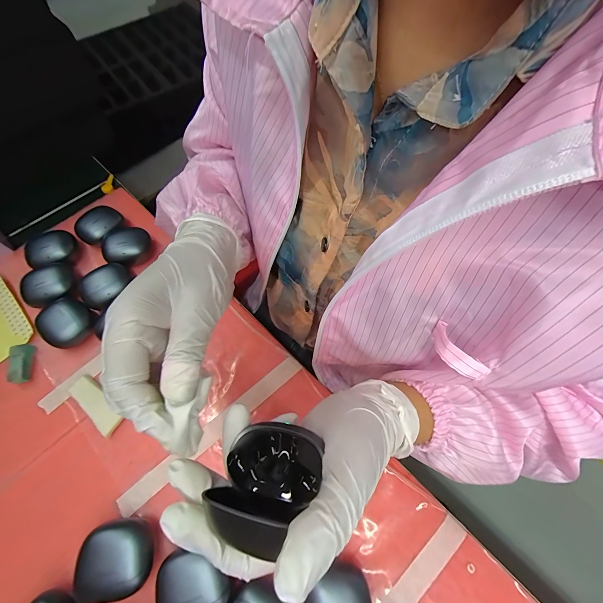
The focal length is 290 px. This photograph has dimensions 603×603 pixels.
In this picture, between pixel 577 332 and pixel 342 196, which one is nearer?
pixel 577 332

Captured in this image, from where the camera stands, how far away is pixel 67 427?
0.288m

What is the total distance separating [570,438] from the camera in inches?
7.78

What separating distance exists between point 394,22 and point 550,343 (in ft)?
0.540

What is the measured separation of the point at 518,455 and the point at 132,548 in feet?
0.979

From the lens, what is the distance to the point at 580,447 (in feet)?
0.644

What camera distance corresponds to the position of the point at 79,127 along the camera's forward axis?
18.60 inches

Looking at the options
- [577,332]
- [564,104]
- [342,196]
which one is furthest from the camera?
[342,196]

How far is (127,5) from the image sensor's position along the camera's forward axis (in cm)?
93.0

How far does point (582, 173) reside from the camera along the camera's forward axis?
8.6 centimetres

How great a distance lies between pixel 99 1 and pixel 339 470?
4.327 ft

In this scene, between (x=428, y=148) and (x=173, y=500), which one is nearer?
(x=428, y=148)

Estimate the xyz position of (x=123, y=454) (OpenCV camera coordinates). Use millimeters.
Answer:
(-173, 149, 278)

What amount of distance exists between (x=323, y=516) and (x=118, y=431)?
258mm

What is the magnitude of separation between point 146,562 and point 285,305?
24.1 cm

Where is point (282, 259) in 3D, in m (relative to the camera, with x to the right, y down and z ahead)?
(-0.017, -0.037, 0.250)

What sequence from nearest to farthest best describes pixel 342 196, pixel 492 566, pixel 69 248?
1. pixel 342 196
2. pixel 492 566
3. pixel 69 248

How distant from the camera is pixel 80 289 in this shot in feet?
1.109

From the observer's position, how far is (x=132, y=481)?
0.882 feet

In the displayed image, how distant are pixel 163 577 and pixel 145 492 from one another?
0.069m

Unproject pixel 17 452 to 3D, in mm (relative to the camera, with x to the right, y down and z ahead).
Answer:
(-276, 147, 278)

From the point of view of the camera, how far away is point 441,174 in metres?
0.120
